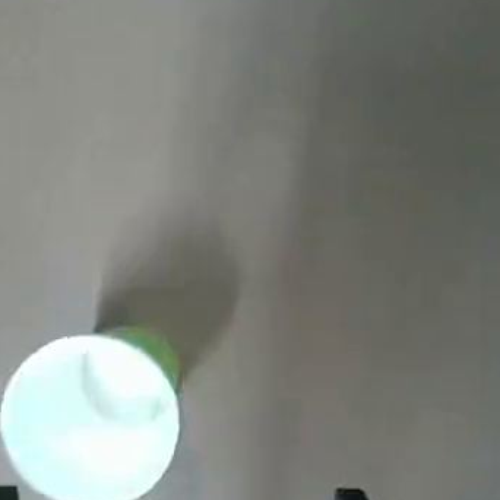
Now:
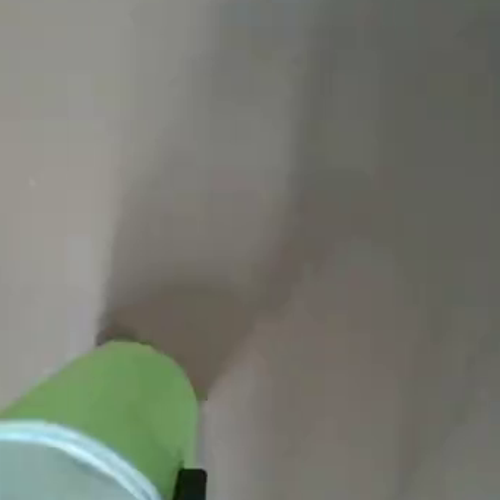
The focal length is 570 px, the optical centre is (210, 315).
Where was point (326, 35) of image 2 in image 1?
[279, 84]
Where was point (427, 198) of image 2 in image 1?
[355, 203]
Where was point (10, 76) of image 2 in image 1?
[44, 111]
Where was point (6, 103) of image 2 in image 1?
[40, 131]
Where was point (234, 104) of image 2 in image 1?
[212, 134]
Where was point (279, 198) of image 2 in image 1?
[246, 203]
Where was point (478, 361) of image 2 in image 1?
[396, 326]
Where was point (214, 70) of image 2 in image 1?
[197, 109]
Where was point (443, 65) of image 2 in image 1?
[364, 106]
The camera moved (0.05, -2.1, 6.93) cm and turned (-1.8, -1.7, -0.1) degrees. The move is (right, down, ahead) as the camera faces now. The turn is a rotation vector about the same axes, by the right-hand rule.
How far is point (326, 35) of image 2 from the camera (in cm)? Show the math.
In image 1: (279, 84)
Lens distortion: small
With the camera's turn undone = (279, 84) rotated by (1.8, 1.7, 0.1) degrees = (298, 62)
Shift in x = 298 - 326 = -28 px
Pixels from centre = 298 - 210 = 88 px
Depth = (focal length * move right - pixels from centre * move ahead) / shift = (570 * 0.05 - 88 * 6.93) / (-28) = (28.5 - 609.84) / (-28) = -581.34 / (-28) = 20.8 cm
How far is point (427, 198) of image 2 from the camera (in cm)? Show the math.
In image 1: (355, 203)
Lens distortion: small
With the camera's turn undone = (355, 203) rotated by (1.8, 1.7, 0.1) degrees = (374, 184)
Shift in x = 374 - 427 = -53 px
Pixels from centre = 374 - 210 = 164 px
Depth = (focal length * move right - pixels from centre * move ahead) / shift = (570 * 0.05 - 164 * 6.93) / (-53) = (28.5 - 1136.52) / (-53) = -1108.02 / (-53) = 20.9 cm
